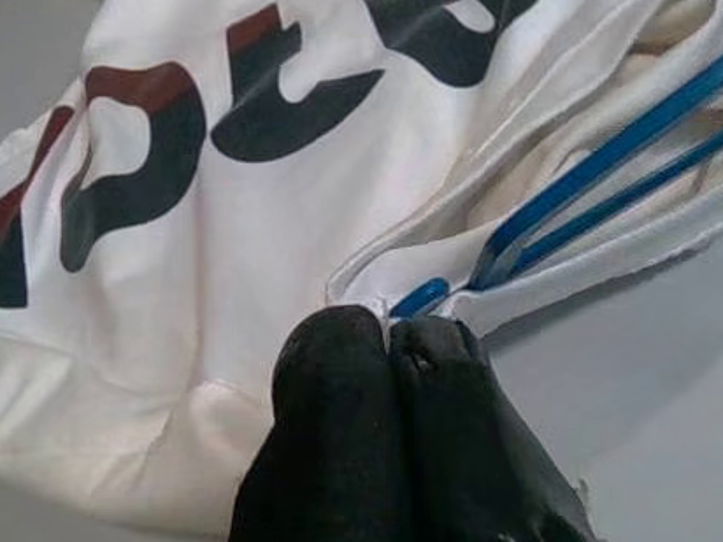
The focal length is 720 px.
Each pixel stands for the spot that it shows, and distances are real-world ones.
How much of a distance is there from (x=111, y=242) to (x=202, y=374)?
79mm

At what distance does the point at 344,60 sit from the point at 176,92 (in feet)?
0.236

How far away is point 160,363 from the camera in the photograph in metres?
0.195

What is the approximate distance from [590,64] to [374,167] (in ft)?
0.212

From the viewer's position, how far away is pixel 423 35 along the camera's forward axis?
0.238 meters

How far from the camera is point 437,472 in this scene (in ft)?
0.210

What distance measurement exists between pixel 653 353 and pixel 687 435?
0.062ft

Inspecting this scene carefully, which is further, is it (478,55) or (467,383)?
(478,55)

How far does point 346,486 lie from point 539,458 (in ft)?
0.066

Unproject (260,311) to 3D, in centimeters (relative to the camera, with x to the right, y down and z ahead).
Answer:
(-2.7, 1.1, 18.7)

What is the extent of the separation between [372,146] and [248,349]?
74mm

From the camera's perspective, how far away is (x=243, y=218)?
0.217m

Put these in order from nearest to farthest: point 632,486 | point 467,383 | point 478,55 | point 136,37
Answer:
1. point 467,383
2. point 632,486
3. point 478,55
4. point 136,37

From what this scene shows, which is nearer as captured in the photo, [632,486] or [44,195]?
[632,486]

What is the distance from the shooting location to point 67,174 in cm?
26.4

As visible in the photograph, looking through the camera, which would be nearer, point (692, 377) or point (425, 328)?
point (425, 328)

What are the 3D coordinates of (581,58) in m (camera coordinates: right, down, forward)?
(0.051, -0.050, 0.171)

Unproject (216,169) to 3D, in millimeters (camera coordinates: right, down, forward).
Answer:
(-49, -34, 235)

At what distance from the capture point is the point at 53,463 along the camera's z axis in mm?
186

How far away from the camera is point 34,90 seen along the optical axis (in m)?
0.370

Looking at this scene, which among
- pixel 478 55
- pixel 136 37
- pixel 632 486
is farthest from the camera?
pixel 136 37

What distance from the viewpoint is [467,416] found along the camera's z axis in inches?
2.74

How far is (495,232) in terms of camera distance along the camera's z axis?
0.457ft
